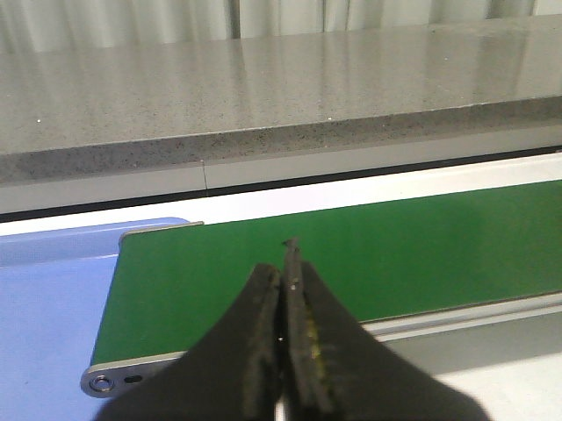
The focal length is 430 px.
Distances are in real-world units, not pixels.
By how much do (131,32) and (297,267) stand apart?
1.07 metres

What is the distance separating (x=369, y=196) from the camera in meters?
0.57

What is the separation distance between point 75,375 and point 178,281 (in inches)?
4.45

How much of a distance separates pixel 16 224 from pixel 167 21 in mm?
633

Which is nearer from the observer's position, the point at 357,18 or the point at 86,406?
the point at 86,406

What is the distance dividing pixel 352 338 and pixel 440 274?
0.29m

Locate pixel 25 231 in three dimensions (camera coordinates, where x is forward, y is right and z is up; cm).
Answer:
(53.7, -31.6, -5.1)

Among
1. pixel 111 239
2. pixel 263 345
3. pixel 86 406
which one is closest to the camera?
pixel 263 345

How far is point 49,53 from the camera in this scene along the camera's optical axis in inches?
40.37

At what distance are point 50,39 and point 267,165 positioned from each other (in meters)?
0.75

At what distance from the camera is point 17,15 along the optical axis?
98.3 centimetres

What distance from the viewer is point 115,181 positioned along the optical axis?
0.57 meters

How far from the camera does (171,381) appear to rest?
0.203 ft

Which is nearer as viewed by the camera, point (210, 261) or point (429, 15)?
point (210, 261)

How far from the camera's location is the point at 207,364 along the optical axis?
0.220 ft

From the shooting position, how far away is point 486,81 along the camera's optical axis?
67.7cm

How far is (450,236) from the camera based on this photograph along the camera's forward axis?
1.255ft

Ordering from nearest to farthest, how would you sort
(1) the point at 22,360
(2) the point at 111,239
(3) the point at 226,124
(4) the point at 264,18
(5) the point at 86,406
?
(5) the point at 86,406 < (1) the point at 22,360 < (2) the point at 111,239 < (3) the point at 226,124 < (4) the point at 264,18

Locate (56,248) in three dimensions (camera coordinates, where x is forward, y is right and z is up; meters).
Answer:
(0.482, -0.250, -0.064)

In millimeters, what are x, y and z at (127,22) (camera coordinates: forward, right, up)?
(1022, -362, 397)

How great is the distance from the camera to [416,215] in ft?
1.36

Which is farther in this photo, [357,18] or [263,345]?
[357,18]

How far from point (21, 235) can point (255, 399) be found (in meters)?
0.51
